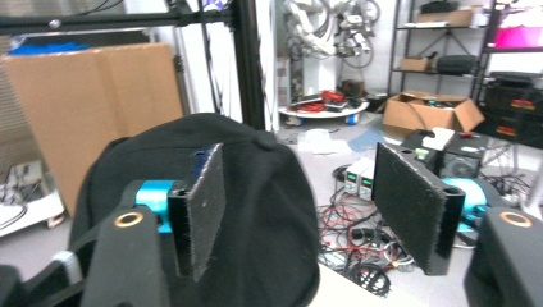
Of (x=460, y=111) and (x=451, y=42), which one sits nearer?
(x=460, y=111)

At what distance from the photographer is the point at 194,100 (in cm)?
175.6

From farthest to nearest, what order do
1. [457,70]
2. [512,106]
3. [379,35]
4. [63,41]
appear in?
[379,35] > [457,70] > [512,106] > [63,41]

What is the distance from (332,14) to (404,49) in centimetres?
87.6

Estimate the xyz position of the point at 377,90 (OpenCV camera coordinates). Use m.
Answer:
(1.162, -0.690, 3.053)

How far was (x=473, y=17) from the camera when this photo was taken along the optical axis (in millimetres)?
2193

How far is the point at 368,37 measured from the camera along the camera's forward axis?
2.74 m

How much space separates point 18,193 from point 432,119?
9.200 feet

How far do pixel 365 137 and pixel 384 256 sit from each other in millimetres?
1385

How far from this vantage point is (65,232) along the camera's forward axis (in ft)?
4.94

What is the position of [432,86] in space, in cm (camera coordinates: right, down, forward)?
(160.1, -66.4, 275.5)

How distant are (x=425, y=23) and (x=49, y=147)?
294.2 cm

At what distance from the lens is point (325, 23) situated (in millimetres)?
2575

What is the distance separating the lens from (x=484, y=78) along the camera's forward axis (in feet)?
7.50

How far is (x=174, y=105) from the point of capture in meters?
1.67

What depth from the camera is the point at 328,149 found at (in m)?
2.25

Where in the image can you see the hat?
[256, 255]
